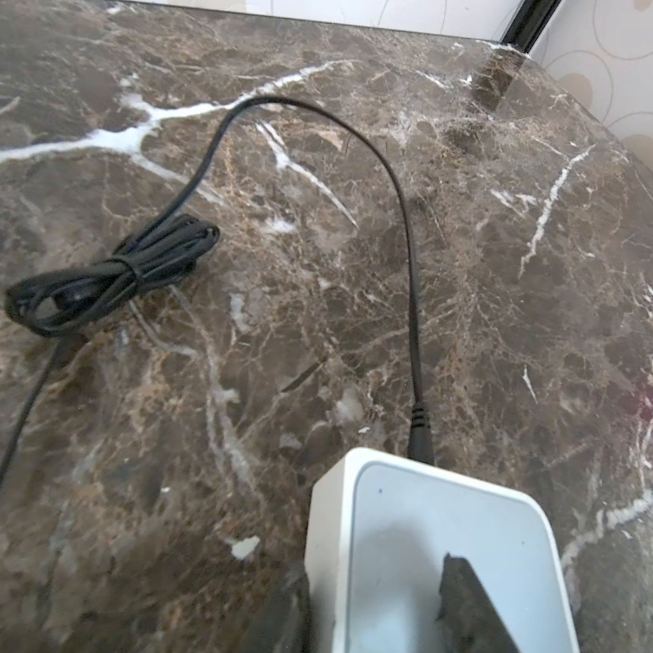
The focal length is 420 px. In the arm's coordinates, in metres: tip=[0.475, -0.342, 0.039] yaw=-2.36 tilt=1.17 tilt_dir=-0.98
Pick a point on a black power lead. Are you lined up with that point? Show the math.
Black power lead: at (57, 301)
Going straight down, the gripper lands at: (371, 587)
Error right in the picture ~ -0.086 m
Error up in the picture ~ 0.060 m
Picture right, in the arm's axes = (cos(yaw), sin(yaw)) = (cos(-2.36), sin(-2.36)) = (-0.710, -0.704)
Picture up, in the arm's axes = (-sin(yaw), cos(yaw)) = (0.704, -0.710)
Move = error right * picture right + error up * picture up = -0.086 * (-0.710, -0.704) + 0.060 * (0.704, -0.710) = (0.103, 0.018) m
New position = tip + move = (0.475, -0.342) + (0.103, 0.018) = (0.578, -0.324) m
Length of the move = sqrt(0.103**2 + 0.018**2) = 0.105 m
Lined up (within 0.02 m)? 0.105 >= 0.02, so no
